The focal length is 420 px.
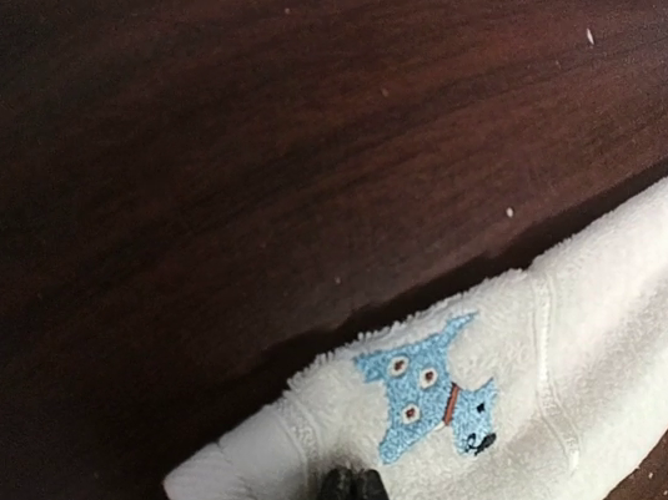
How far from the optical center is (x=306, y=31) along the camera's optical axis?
8.5 cm

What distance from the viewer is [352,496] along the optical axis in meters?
0.079

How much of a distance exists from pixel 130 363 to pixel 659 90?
21.2cm

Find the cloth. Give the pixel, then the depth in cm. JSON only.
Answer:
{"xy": [437, 490], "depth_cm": 9.9}

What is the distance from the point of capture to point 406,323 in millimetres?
96

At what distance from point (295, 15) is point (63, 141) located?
0.183 feet

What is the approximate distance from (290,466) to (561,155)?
0.373 feet

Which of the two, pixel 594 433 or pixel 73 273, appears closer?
pixel 73 273

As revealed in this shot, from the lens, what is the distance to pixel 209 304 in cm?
8.2

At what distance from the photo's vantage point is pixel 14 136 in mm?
66

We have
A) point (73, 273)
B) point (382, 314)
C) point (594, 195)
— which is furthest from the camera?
point (594, 195)

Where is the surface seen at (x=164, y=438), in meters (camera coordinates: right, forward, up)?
(-0.037, 0.079, -0.040)

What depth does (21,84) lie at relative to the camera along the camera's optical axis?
0.066m

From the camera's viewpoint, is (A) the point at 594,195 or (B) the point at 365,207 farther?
(A) the point at 594,195

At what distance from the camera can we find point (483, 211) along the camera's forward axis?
103 mm

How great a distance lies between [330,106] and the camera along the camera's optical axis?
8.8 cm

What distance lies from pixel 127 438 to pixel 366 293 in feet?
0.204

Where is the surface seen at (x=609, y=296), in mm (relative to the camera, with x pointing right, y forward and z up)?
(93, 120, -15)

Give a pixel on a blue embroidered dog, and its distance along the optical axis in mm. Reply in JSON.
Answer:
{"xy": [427, 390], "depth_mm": 97}
